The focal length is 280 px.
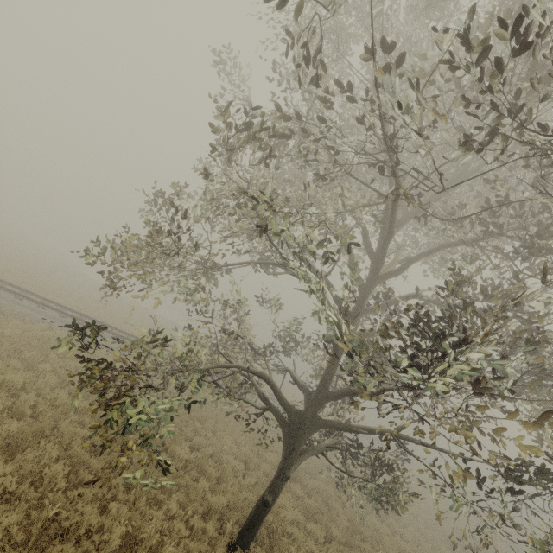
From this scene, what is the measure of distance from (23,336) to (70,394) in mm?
4368

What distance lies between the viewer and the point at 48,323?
1446cm

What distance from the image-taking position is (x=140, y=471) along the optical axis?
525 cm

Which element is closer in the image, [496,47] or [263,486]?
[496,47]

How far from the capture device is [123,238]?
7742mm

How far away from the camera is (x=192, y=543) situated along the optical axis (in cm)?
638

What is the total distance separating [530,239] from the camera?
217 inches

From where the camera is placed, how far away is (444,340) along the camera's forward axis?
14.4 feet

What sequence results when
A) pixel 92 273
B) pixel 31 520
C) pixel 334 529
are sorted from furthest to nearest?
pixel 92 273 → pixel 334 529 → pixel 31 520

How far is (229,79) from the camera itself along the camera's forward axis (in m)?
8.59

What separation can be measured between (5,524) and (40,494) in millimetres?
1315

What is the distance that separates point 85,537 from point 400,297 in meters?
9.49

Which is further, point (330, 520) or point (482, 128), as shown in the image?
point (330, 520)

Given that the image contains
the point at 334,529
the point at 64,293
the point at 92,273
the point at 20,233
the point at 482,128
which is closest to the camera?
the point at 482,128

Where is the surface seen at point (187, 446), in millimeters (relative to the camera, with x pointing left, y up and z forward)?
(3213, -6160, 10031)

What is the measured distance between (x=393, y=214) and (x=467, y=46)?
4.32 meters

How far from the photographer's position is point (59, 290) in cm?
2375

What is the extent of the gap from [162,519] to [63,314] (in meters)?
13.9

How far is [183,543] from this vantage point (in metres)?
6.25

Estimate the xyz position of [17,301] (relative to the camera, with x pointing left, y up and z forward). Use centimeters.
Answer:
(1356, -129, 1449)

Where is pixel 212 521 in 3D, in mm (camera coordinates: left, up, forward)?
(1715, -6613, 7465)

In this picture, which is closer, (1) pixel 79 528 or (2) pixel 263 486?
(1) pixel 79 528
